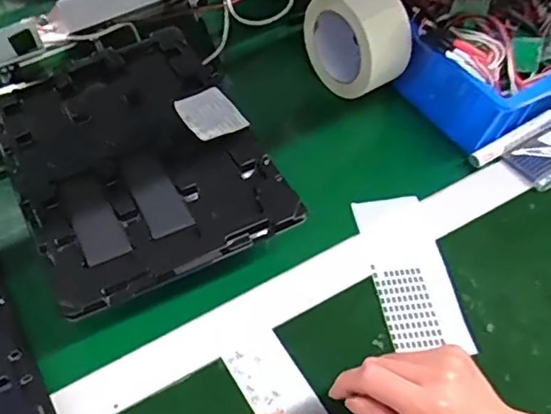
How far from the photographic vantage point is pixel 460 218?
567mm

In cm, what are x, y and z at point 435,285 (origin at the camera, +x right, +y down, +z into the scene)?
(14.0, 7.1, 52.4)

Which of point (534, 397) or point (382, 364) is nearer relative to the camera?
point (382, 364)

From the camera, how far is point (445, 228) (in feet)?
1.84

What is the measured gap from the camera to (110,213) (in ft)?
1.51

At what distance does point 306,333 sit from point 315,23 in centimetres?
33.8

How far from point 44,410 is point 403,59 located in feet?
1.52

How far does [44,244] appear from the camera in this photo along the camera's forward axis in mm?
439

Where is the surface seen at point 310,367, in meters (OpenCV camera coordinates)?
(0.028, 0.135, 0.471)

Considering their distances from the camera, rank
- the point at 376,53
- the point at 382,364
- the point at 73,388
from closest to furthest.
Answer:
the point at 382,364, the point at 73,388, the point at 376,53

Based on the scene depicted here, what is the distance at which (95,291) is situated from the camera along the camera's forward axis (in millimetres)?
415

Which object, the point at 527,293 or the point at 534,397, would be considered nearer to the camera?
the point at 534,397

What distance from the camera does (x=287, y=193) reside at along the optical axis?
0.49 m

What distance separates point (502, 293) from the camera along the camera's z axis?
53.3cm

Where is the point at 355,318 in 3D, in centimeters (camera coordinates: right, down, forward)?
(6.8, 9.8, 50.0)

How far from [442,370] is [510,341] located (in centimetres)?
14.0

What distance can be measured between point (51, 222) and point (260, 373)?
0.721 feet

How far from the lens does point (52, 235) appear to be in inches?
17.49

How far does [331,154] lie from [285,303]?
19.9 centimetres

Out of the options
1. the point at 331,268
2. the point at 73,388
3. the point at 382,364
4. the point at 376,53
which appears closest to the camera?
the point at 382,364

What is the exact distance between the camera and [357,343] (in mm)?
484

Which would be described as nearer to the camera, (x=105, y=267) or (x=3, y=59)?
(x=105, y=267)

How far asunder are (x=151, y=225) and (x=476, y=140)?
340mm
